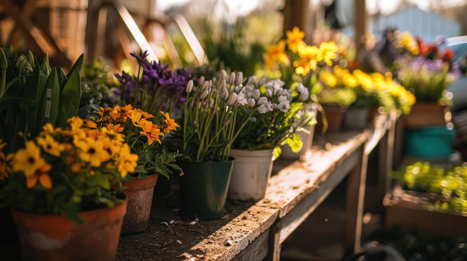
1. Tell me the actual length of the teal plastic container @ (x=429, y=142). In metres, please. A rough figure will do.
0.3 m
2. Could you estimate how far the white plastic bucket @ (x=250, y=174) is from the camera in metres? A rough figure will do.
1.5 m
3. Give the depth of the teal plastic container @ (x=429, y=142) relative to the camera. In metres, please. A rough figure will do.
3.5 m
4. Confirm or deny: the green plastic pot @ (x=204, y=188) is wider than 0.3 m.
no
